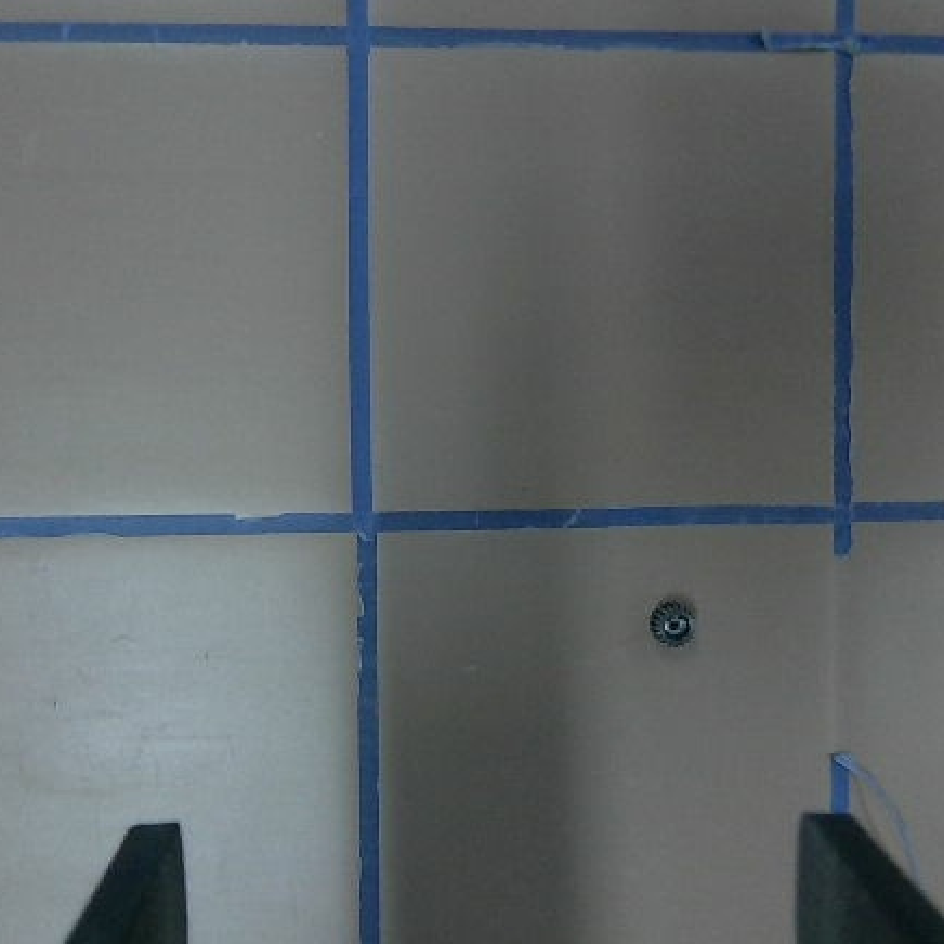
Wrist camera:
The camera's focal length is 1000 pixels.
[request] Horizontally speaking, is the small black toothed bearing gear at column 672, row 618 right of the tool tip?
[reply] Yes.
[request] How far forward must the end effector still travel before its fingertips come level with the small black toothed bearing gear at column 672, row 618? Round it.
[reply] 34 cm.
